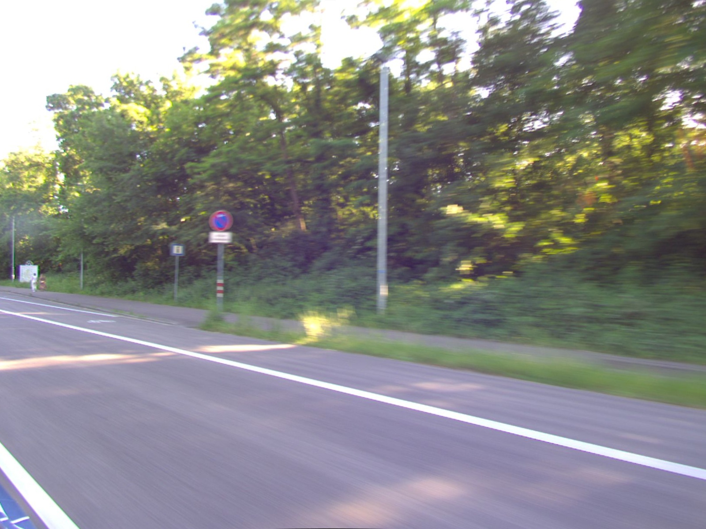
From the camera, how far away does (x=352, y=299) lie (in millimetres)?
15268

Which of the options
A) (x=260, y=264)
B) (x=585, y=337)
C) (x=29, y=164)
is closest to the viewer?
(x=585, y=337)

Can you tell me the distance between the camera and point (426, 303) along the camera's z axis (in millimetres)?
13744

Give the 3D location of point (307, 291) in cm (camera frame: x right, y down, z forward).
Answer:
(-181, 102, 1726)

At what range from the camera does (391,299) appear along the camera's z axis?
49.6 feet

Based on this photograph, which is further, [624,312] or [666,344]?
[624,312]

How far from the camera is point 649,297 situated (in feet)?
36.2

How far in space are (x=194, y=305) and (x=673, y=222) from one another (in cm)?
1760

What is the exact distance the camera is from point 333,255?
693 inches

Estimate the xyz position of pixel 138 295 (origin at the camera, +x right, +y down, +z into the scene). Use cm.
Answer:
(-1301, 185, 2616)

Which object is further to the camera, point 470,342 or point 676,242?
point 676,242

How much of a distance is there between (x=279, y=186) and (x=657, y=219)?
53.4 ft

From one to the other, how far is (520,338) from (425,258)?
6282 millimetres

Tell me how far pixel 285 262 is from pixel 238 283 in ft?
7.55

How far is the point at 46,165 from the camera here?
176 ft

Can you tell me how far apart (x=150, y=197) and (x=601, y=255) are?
2053 centimetres

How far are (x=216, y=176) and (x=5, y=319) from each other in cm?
967

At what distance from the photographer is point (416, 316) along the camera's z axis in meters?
13.4

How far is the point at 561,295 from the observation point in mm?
11485

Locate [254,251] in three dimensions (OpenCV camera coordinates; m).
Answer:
(-5.37, -0.67, 23.81)

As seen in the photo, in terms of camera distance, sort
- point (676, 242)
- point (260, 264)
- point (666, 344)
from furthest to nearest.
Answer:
point (260, 264)
point (676, 242)
point (666, 344)

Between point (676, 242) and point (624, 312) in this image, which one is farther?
point (676, 242)

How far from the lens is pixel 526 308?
11763mm
